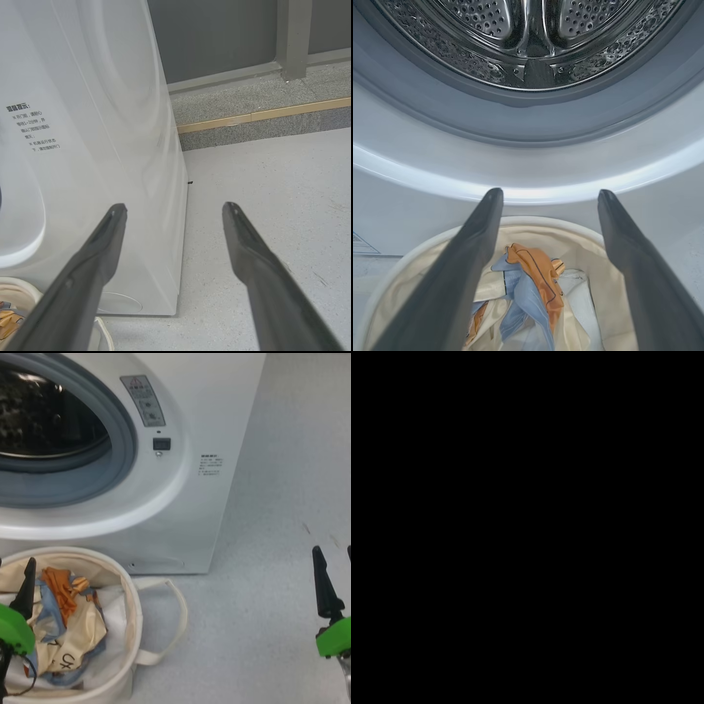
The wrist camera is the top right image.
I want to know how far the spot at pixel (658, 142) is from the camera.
9.1 inches
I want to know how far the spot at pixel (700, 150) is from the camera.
8.7 inches
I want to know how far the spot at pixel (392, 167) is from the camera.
10.5 inches
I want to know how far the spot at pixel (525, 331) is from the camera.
9.9 inches
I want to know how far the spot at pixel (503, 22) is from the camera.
18.6 inches
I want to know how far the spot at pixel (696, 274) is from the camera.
18.5 inches
